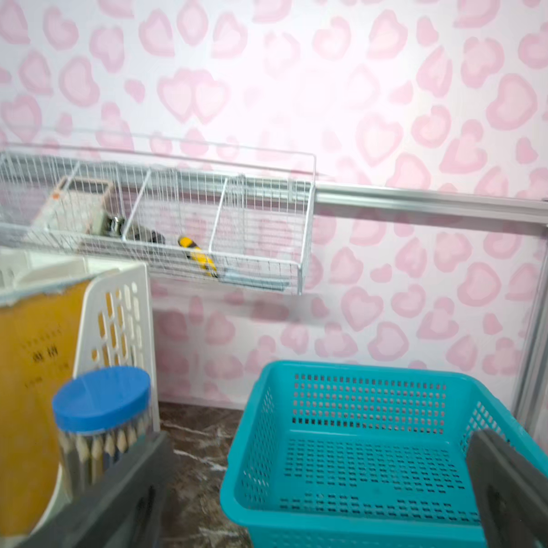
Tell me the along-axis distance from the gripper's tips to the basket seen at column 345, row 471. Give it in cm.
21.7 cm

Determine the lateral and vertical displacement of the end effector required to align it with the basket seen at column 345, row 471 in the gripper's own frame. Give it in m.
0.040 m right, then 0.346 m down

